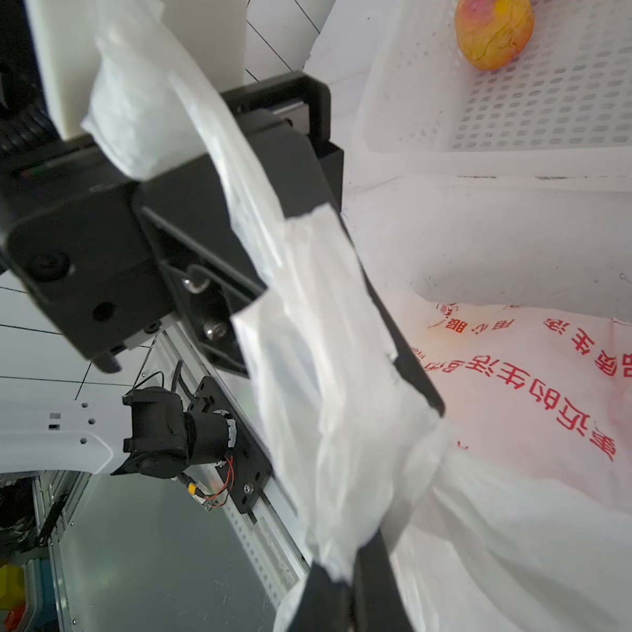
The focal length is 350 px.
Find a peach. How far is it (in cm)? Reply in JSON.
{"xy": [493, 22], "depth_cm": 32.9}
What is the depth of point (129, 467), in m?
0.376
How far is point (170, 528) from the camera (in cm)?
54.2
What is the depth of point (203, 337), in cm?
11.4
